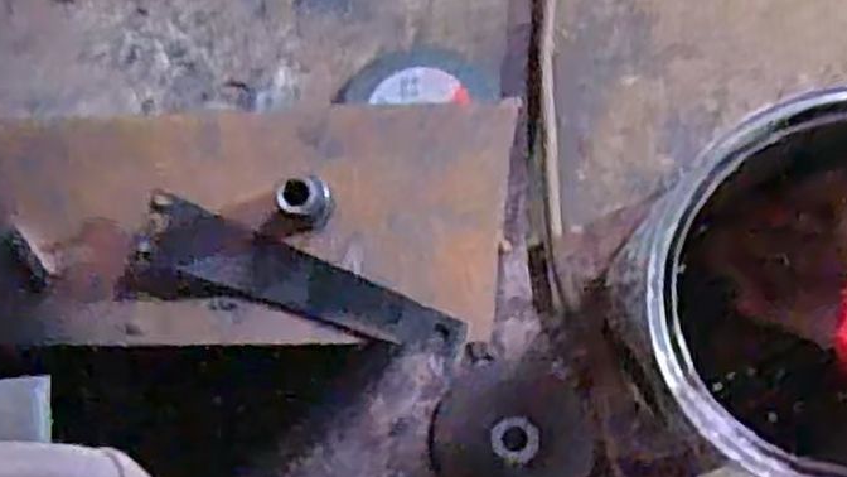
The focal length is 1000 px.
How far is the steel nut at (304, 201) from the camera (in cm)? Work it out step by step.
Opposite edges: (274, 202), (334, 202)
Physical span ≈ 2.4 cm
Apparent span = 334 − 274 = 60 px
Distance from the camera = focal length × physical span / apparent span = 1000 × 2.4 / 60 = 40.0 cm
